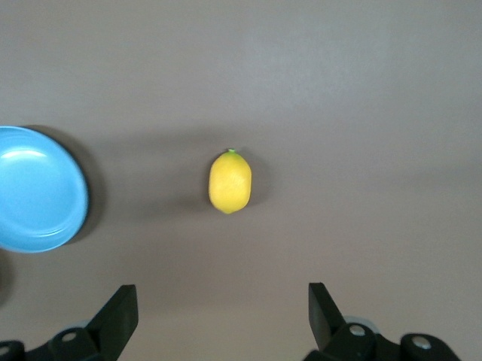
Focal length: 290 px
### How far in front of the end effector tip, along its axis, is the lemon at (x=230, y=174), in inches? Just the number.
9.6

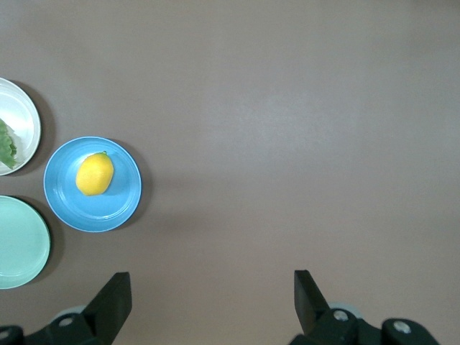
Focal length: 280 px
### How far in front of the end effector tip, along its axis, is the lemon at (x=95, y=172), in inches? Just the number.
14.6

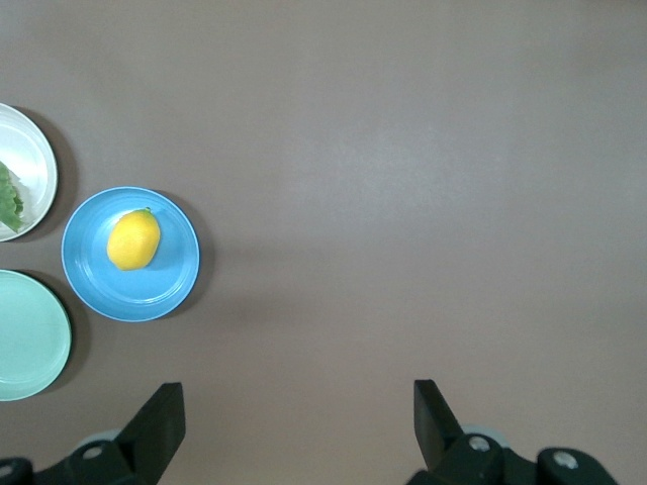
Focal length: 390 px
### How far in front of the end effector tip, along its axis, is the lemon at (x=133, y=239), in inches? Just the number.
14.6

